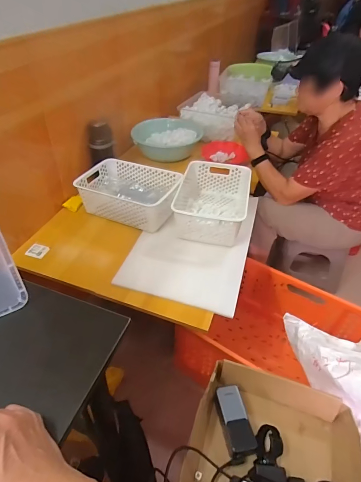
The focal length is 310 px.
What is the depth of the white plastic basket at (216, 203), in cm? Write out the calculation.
Endpoints: (216, 162), (203, 243)
Actual size ≈ 25.5 cm
Size in pixels = √((216 − 203)² + (243 − 162)²) = 82 px
Depth = focal length × actual size / size in pixels = 310 × 25.5 / 82 = 96.4 cm
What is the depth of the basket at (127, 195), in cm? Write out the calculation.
Endpoints: (73, 181), (171, 212)
Actual size ≈ 33.9 cm
Size in pixels = √((171 − 73)² + (212 − 181)²) = 103 px
Depth = focal length × actual size / size in pixels = 310 × 33.9 / 103 = 102.0 cm
